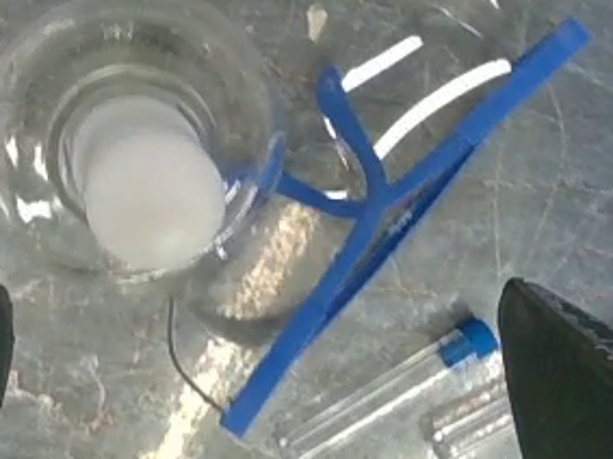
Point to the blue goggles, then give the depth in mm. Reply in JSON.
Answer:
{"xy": [373, 211], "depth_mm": 243}

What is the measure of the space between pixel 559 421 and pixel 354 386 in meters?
0.184

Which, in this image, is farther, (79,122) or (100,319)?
(100,319)

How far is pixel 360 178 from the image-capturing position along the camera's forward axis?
278mm

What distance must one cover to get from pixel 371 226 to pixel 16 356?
12.0cm

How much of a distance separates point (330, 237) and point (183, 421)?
80mm

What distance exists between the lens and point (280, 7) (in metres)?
0.253

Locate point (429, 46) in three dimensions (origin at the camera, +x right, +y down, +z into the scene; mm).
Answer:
(39, -58, 270)

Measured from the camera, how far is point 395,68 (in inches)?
10.60

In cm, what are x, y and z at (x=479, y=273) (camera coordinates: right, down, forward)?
(6.0, 1.5, 30.2)

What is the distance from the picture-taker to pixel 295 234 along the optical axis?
27.8 centimetres

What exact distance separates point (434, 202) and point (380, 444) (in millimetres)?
94

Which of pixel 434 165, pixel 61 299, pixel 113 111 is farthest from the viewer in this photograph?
pixel 61 299

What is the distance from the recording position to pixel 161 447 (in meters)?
0.290

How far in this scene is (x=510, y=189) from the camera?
0.294 m

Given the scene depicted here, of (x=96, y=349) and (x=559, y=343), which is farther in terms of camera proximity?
(x=96, y=349)

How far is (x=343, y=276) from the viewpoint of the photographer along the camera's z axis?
24.2 cm

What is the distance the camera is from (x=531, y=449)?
13.4 centimetres
